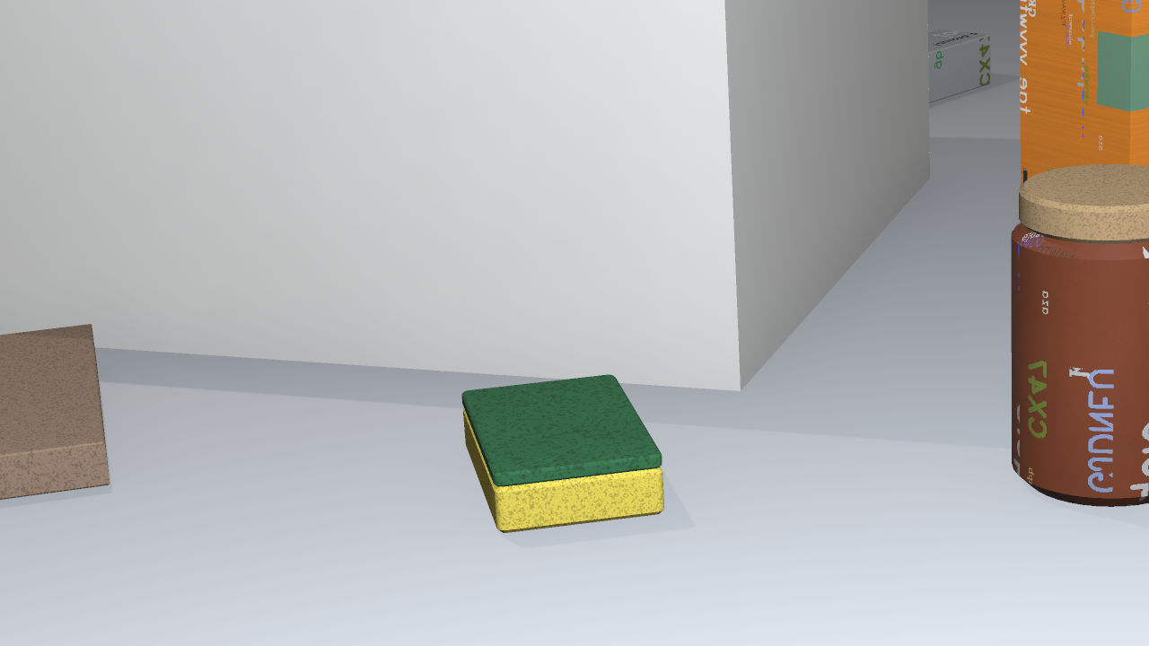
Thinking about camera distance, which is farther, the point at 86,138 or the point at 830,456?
the point at 86,138

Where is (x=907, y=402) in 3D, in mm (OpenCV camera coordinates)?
(151, 36, 1053)

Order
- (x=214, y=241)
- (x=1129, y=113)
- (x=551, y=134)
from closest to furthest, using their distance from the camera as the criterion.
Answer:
1. (x=1129, y=113)
2. (x=551, y=134)
3. (x=214, y=241)

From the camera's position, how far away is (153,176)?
1160mm

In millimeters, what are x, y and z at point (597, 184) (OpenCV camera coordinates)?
(11, -64, 1074)

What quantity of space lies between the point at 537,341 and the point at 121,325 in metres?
0.231

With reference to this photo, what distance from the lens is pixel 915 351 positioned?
1120 millimetres

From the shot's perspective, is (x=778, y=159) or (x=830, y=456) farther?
(x=778, y=159)

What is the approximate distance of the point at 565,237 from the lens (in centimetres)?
108.9

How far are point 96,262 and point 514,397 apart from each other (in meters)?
0.289

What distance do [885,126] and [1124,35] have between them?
36.4 centimetres

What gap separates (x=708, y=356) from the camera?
1081mm

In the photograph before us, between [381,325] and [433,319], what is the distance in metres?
0.029

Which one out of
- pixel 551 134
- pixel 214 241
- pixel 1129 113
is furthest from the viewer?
pixel 214 241

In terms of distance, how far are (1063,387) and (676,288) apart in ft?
0.735

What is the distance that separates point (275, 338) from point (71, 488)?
0.181 meters

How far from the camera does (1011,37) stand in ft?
6.034

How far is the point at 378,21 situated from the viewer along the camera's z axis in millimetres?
1089

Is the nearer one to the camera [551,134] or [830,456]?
[830,456]

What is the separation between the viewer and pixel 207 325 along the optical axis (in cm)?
117.6

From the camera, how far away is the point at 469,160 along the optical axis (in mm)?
1094

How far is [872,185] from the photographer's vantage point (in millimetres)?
1296

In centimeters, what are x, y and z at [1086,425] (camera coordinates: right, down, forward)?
(20.0, 4.0, 91.0)
